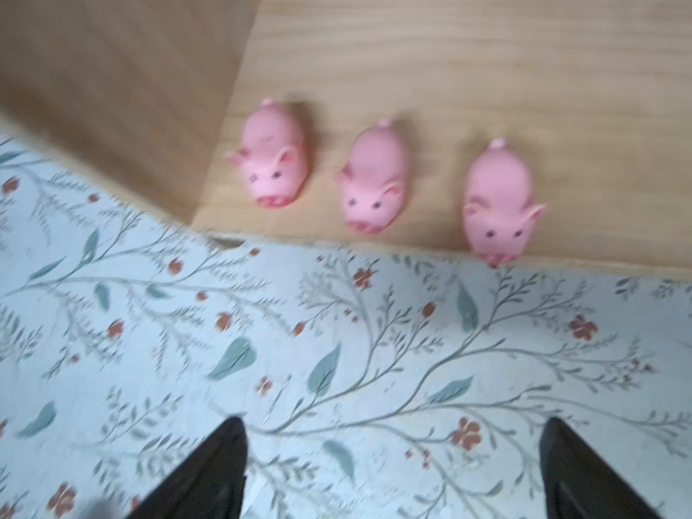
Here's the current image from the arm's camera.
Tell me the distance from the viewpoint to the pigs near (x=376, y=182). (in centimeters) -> 16.2 centimeters
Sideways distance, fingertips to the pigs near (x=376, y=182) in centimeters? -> 0.6 centimeters to the left
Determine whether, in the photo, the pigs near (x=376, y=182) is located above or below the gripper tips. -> above
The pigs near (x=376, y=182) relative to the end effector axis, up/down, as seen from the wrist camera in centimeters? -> 3.2 centimeters up
